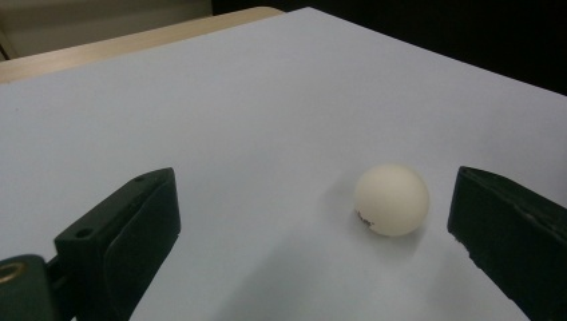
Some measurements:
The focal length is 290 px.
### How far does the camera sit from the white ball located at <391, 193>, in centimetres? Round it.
15

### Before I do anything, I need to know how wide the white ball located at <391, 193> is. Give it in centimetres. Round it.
4

